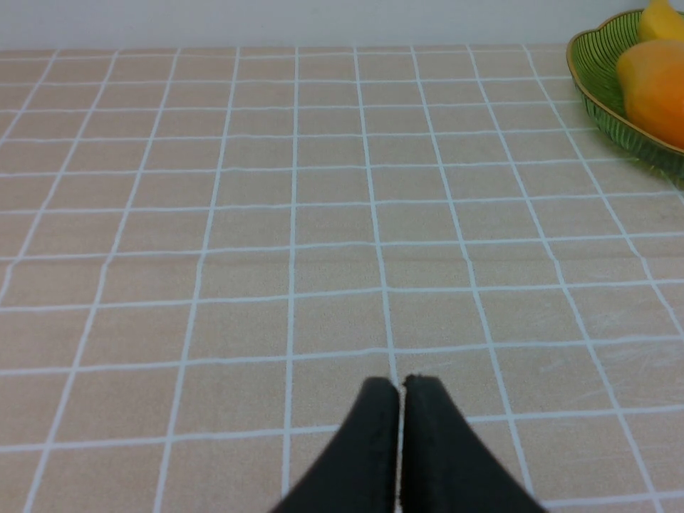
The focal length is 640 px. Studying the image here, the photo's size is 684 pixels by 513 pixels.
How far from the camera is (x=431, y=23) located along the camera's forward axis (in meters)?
0.555

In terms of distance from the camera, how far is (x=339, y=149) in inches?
17.55

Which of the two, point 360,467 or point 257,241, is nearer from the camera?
point 360,467

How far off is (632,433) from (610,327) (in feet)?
0.205

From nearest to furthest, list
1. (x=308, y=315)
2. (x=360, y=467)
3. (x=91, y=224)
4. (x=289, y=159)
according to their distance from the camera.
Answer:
(x=360, y=467), (x=308, y=315), (x=91, y=224), (x=289, y=159)

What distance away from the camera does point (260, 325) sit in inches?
12.76

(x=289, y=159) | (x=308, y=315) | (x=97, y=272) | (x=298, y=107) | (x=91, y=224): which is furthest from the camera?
(x=298, y=107)

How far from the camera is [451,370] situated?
29.9cm

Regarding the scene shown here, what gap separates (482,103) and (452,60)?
0.238ft

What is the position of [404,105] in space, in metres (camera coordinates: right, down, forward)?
(0.048, -0.116, 0.490)

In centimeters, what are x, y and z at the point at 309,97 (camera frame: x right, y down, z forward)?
(-2.5, -12.2, 49.9)

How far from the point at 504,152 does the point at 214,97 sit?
0.223 m

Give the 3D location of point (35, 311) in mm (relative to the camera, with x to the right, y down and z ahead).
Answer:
(-152, 28, 335)

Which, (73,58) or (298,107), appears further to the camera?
(73,58)

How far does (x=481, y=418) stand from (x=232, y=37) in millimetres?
413

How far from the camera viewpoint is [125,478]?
26.4 centimetres

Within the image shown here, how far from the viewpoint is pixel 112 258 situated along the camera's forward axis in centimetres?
36.4

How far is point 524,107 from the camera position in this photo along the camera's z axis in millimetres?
485

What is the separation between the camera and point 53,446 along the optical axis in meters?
0.277

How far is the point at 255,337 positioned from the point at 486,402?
115 millimetres

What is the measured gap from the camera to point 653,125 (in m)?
0.404

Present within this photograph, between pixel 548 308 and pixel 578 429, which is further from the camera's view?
pixel 548 308

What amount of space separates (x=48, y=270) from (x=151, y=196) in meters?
0.077
